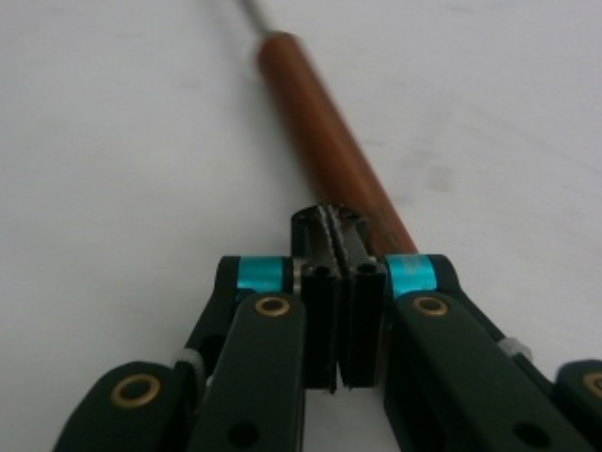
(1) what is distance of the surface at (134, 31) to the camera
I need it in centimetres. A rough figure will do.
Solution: ~15 centimetres
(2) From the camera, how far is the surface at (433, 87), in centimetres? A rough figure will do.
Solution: ~16 centimetres
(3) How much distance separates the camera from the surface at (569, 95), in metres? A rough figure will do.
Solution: ~0.17 metres
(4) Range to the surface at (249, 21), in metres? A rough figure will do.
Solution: ~0.16 metres
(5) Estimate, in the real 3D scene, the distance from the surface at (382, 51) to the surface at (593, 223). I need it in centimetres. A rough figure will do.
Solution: ~10 centimetres
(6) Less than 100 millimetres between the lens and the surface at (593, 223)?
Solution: no
